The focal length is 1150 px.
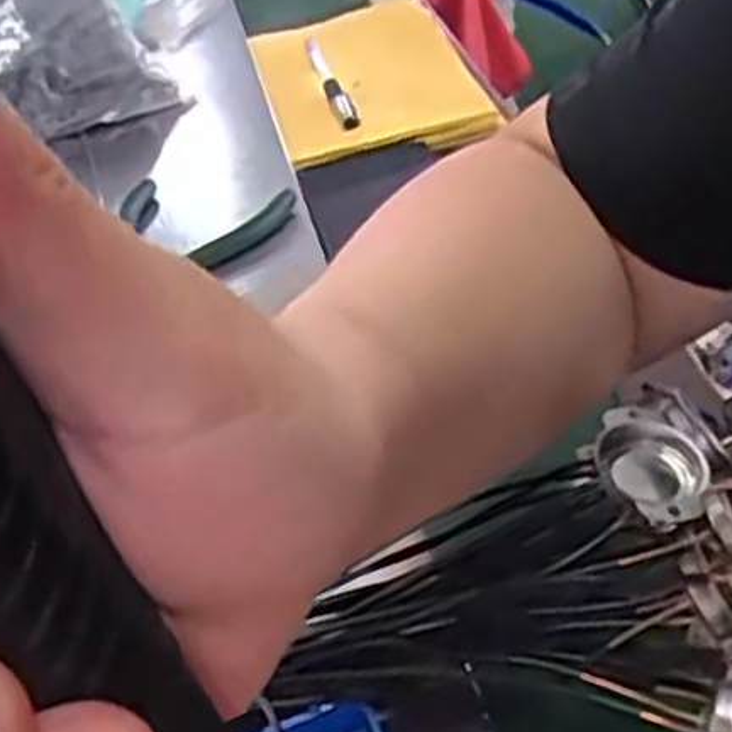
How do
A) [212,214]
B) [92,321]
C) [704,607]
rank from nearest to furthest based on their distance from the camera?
[92,321] → [704,607] → [212,214]

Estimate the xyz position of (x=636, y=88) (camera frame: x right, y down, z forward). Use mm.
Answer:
(84, -85, 361)

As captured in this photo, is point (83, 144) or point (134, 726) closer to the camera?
point (134, 726)

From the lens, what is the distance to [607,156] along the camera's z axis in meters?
0.368

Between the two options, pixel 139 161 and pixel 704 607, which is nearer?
pixel 704 607

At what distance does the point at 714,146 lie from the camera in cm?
35.2

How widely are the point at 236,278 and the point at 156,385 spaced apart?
0.442 meters

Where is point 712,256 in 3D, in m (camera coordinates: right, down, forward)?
(0.108, -0.034, 0.360)

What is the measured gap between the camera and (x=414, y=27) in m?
0.854

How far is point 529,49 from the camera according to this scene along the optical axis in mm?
2379

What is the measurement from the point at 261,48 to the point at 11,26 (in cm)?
19.6

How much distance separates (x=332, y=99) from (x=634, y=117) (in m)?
0.399

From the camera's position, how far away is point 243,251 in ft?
1.891

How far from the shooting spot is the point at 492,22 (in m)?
2.312

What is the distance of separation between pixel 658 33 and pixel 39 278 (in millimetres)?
275

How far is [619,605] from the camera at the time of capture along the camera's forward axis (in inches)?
13.38

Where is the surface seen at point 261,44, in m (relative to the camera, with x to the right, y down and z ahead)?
(-0.075, -0.229, 0.838)

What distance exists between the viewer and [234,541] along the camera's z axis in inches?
6.13

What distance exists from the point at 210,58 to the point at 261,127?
6.0 cm

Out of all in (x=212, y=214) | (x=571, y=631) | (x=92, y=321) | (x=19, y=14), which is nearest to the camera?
(x=92, y=321)

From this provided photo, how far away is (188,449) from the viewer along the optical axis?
14.1 centimetres

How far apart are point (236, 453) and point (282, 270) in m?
0.454

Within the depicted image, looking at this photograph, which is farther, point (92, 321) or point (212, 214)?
point (212, 214)
